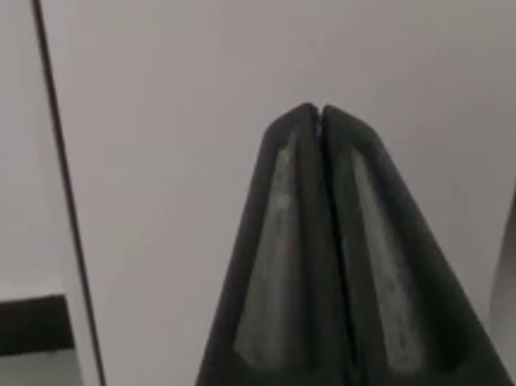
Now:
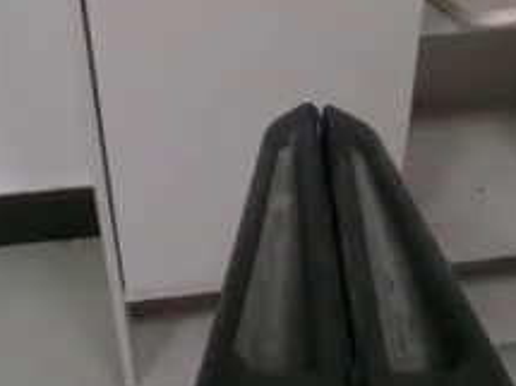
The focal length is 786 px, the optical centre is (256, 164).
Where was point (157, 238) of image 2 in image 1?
out of view
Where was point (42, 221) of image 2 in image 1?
[20, 332]
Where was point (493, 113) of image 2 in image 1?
out of view
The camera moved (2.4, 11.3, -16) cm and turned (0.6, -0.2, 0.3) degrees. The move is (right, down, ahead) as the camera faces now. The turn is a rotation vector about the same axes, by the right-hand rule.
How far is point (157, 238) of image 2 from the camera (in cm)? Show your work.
Match in image 1: out of view, so can't triangulate
Depth: about 69.1 cm
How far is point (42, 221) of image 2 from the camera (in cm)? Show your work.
Match in image 1: (20, 332)
Lens distortion: small
Without the rotation = (20, 332) rotated by (-0.6, 0.2, -0.3) degrees = (23, 342)
Shift in y = 342 - 221 = 121 px
Pixels from centre = 342 - 164 = 178 px
Depth = (focal length * move down - pixels from centre * move ahead) / shift = (786 * 11.3 - 178 * (-16)) / 121 = (8881.8 - (-2848)) / 121 = 11729.8 / 121 = 96.9 cm
